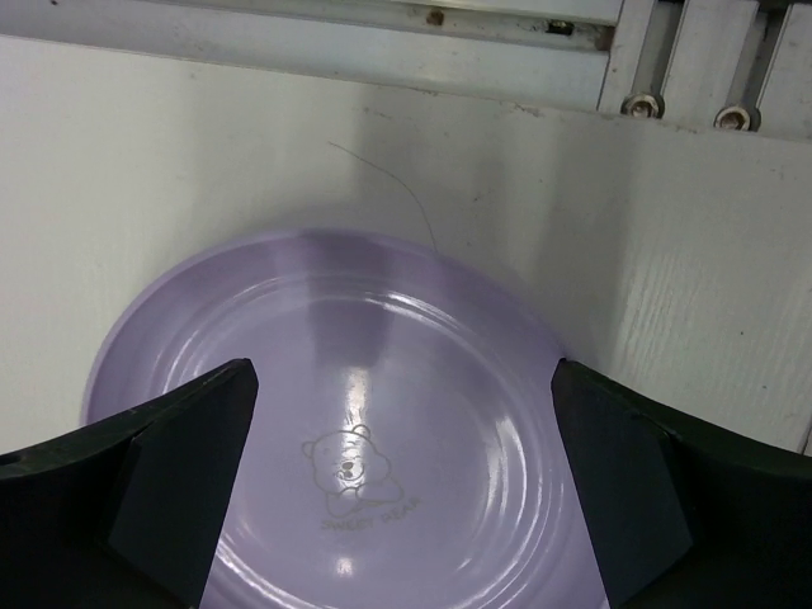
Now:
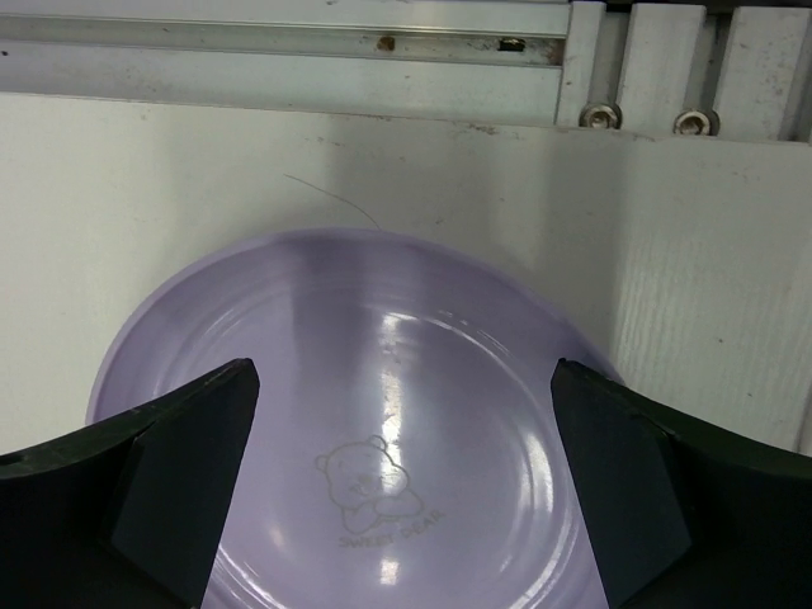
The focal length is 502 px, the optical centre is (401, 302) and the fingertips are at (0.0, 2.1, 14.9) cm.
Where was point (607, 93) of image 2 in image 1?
[651, 83]
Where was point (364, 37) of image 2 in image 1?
[414, 10]
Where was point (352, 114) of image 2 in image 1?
[400, 87]
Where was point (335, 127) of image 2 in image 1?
[382, 99]
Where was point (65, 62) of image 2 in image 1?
[113, 15]
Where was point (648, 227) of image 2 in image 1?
[682, 218]
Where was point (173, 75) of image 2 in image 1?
[220, 35]
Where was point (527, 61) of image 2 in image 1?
[574, 45]
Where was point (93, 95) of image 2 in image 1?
[138, 50]
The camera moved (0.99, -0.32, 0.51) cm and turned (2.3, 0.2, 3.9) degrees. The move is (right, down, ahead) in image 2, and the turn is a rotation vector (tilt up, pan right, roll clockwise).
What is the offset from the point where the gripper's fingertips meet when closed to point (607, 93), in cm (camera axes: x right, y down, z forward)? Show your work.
In image 1: (651, 83)
Lens distortion: small
With the camera's turn undone = (651, 83) rotated by (-2.3, -0.2, -3.9) degrees = (630, 91)
Parallax in x = 630 - 607 = 23 px
Pixels from centre = 630 - 401 = 229 px
Depth = (focal length * move right - pixels from centre * move ahead) / parallax = (502 * 0.99 - 229 * 0.51) / 23 = (496.98 - 116.79) / 23 = 380.19 / 23 = 16.5 cm
Right of the camera = (x - centre x) * depth / focal length = (607 - 401) * 16.5 / 502 = 6.8 cm
Down from the camera = (y - centre y) * depth / focal length = (93 - 302) * 16.5 / 502 = -6.9 cm
Offset = (right, down, depth) - fingertips = (6.8, -6.9, 16.5) - (0.0, 2.1, 14.9) = (6.8, -9.0, 1.6) cm
Between the fingers? no
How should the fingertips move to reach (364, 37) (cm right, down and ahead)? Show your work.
In image 1: (414, 10)
Lens distortion: small
With the camera's turn undone = (414, 10) rotated by (-2.3, -0.2, -3.9) degrees = (393, 36)
Parallax in x = 393 - 364 = 29 px
Pixels from centre = 393 - 401 = -8 px
Depth = (focal length * move right - pixels from centre * move ahead) / parallax = (502 * 0.99 - (-8) * 0.51) / 29 = (496.98 - (-4.08)) / 29 = 501.06 / 29 = 17.3 cm
Right of the camera = (x - centre x) * depth / focal length = (364 - 401) * 17.3 / 502 = -1.3 cm
Down from the camera = (y - centre y) * depth / focal length = (37 - 302) * 17.3 / 502 = -9.1 cm
Offset = (right, down, depth) - fingertips = (-1.3, -9.1, 17.3) - (0.0, 2.1, 14.9) = (-1.3, -11.2, 2.4) cm
Between the fingers? no
